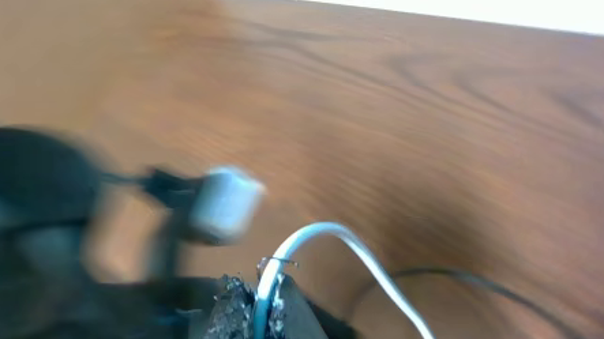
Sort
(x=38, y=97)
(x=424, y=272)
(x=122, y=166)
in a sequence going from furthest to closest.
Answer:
(x=38, y=97)
(x=122, y=166)
(x=424, y=272)

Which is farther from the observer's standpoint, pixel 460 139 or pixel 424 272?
pixel 460 139

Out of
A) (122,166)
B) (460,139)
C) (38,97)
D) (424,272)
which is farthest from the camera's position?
(38,97)

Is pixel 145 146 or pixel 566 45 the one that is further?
pixel 145 146

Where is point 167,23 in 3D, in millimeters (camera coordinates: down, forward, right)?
(-305, 888, -282)

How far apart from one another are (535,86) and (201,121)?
1.451 ft

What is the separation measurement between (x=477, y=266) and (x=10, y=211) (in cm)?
38.4

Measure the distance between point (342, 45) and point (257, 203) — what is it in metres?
0.282

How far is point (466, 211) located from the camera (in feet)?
1.471

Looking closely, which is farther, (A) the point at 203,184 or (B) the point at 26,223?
(A) the point at 203,184

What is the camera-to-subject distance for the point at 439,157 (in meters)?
0.494

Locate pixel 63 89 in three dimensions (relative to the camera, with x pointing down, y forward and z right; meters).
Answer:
(-0.151, 0.779, -0.448)

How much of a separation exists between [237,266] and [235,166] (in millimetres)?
148

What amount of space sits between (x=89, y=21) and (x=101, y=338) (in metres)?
0.747

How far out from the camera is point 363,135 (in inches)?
21.63

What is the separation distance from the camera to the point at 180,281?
23.1 cm

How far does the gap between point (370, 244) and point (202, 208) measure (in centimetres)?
25.7

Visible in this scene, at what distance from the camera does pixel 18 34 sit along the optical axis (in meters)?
0.690

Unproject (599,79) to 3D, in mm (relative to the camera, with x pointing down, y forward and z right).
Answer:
(-92, 481, 299)

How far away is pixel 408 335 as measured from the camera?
1.313 feet

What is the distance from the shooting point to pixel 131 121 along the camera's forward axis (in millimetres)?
746

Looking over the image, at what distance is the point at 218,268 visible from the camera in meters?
0.505

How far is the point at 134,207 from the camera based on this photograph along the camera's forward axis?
615mm
